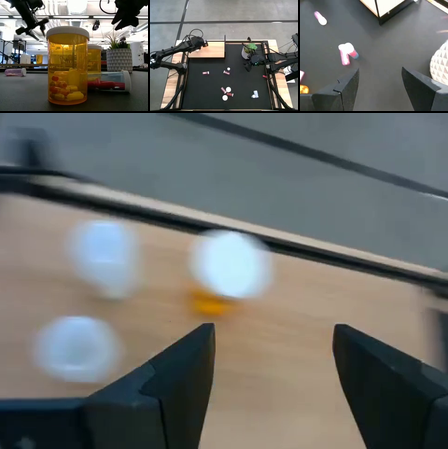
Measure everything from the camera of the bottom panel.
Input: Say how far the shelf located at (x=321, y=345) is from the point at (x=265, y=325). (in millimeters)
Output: 54
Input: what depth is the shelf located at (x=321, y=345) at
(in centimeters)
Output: 25.7
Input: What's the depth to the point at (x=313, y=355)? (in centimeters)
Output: 25.2
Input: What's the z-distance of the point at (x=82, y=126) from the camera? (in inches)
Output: 51.8
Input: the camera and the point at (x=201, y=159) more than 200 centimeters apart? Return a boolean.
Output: False
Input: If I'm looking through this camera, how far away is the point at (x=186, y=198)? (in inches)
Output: 51.4
